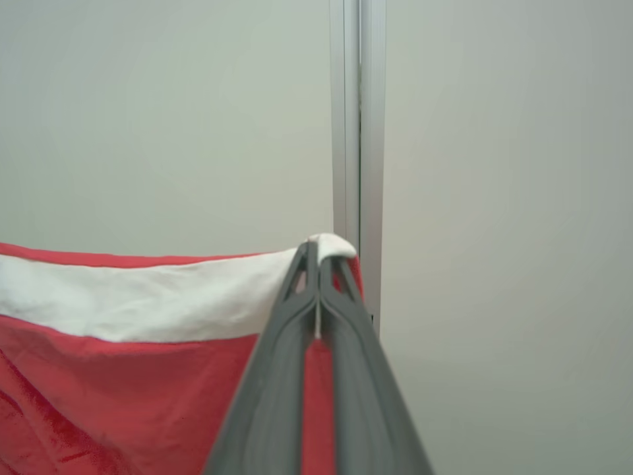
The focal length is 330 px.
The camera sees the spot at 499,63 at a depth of 14.3 inches.
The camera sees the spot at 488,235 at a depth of 15.9 inches.
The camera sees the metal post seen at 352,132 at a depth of 17.5 inches.
